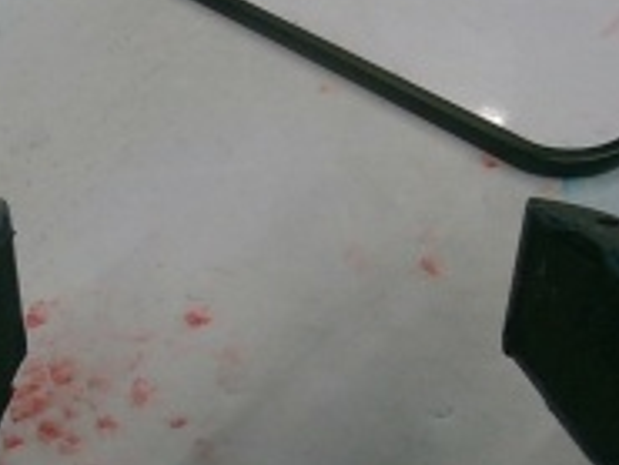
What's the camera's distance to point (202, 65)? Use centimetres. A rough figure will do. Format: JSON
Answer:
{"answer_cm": 18}
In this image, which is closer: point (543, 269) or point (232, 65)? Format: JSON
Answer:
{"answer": "point (543, 269)"}
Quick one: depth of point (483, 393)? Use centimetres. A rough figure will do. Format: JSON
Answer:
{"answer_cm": 13}
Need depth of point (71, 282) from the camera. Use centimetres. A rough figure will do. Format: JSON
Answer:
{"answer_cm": 14}
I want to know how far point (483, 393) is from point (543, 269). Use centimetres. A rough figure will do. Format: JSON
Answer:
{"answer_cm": 4}
